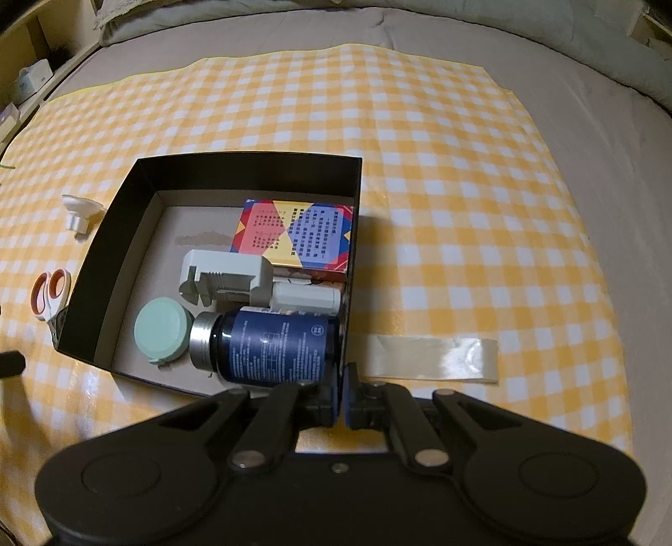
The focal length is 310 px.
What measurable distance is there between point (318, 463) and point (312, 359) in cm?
11.6

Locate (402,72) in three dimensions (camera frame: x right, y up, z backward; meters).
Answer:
(0.089, 0.328, -0.380)

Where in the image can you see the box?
[350, 269]

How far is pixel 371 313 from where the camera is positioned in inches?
9.24

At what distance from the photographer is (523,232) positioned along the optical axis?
27.4 cm

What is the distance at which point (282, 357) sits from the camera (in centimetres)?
17.1

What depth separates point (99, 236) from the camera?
0.185 m

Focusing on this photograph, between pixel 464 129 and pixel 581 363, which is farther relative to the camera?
pixel 464 129

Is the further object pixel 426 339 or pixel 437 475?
pixel 426 339

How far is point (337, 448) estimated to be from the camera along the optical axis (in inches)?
7.62

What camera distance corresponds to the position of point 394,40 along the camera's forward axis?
454mm

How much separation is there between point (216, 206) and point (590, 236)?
0.411 metres

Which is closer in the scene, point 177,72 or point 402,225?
point 402,225

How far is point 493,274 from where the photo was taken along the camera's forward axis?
0.826ft

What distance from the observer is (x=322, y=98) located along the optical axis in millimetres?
348

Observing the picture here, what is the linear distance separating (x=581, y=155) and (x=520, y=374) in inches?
15.10

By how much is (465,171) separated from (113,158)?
1.474 ft

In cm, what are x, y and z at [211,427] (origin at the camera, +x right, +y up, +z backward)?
(-3.1, -3.2, -6.4)
